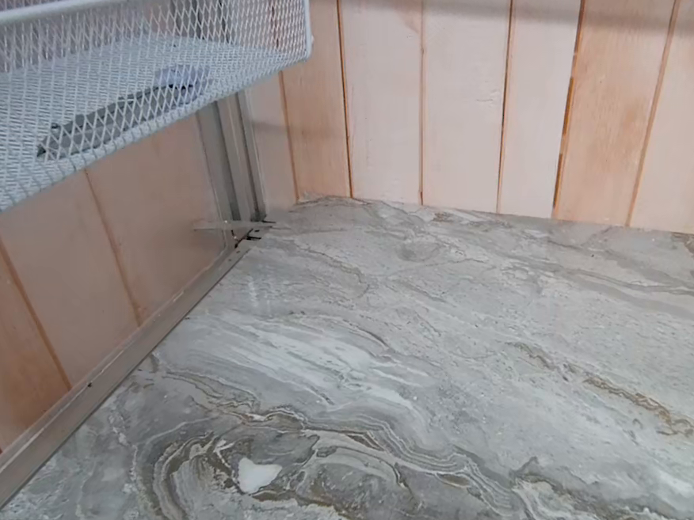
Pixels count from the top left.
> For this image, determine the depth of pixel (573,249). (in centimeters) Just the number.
40.9
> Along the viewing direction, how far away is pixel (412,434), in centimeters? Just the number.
26.7
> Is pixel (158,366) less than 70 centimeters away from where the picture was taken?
yes
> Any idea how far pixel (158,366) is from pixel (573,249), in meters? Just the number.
0.308
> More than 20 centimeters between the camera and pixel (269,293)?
yes
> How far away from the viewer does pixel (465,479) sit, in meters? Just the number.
0.238
